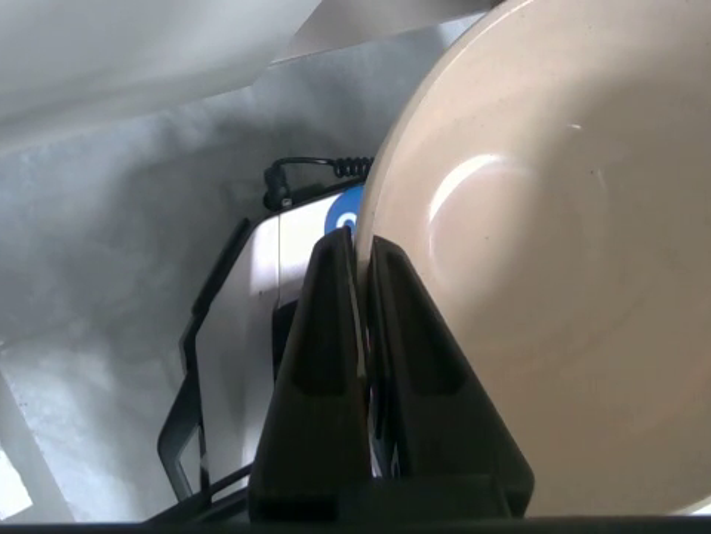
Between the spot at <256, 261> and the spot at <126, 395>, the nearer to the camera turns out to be the spot at <256, 261>.
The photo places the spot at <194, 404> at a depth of 0.51 m.
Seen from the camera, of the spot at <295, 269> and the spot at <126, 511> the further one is the spot at <126, 511>.
